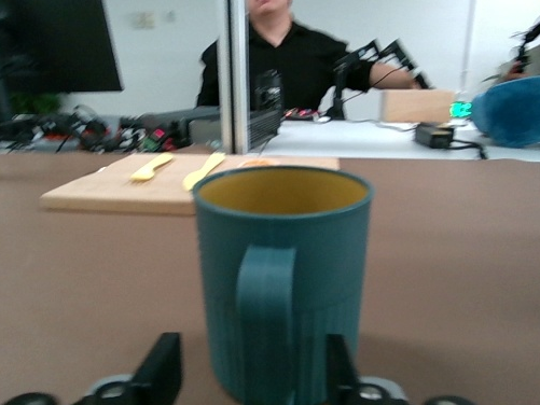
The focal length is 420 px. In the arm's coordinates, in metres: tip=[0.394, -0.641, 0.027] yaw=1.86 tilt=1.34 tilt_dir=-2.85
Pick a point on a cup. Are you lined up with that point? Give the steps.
Cup: at (282, 228)
Going straight down, the gripper lands at: (252, 369)
Offset right in the image: about 0.012 m
Offset up in the image: about 0.009 m
Image right, in the arm's axes = (cos(yaw), sin(yaw)) = (cos(1.86), sin(1.86)) = (-0.285, 0.958)
Image up, in the arm's axes = (-sin(yaw), cos(yaw)) = (-0.958, -0.285)
Move = offset right * image right + offset up * image up = 0.012 * (-0.285, 0.958) + 0.009 * (-0.958, -0.285) = (-0.012, 0.009) m
Target = tip + move = (0.394, -0.641) + (-0.012, 0.009) = (0.382, -0.632) m
Distance to move = sqrt((-0.012)^2 + 0.009^2) = 0.015 m
Lined up (within 0.02 m)? 0.015 < 0.02, so yes
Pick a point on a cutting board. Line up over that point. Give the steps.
Cutting board: at (104, 191)
Going straight down, the gripper lands at: (252, 369)
Offset right in the image: about -0.188 m
Offset up in the image: about 0.320 m
Image right, in the arm's axes = (cos(yaw), sin(yaw)) = (cos(1.86), sin(1.86)) = (-0.285, 0.958)
Image up, in the arm's axes = (-sin(yaw), cos(yaw)) = (-0.958, -0.285)
Move = offset right * image right + offset up * image up = -0.188 * (-0.285, 0.958) + 0.320 * (-0.958, -0.285) = (-0.253, -0.271) m
Target = tip + move = (0.394, -0.641) + (-0.253, -0.271) = (0.141, -0.912) m
Distance to move = sqrt((-0.253)^2 + (-0.271)^2) = 0.371 m
Already lined up (within 0.02 m)? 0.371 >= 0.02, so no
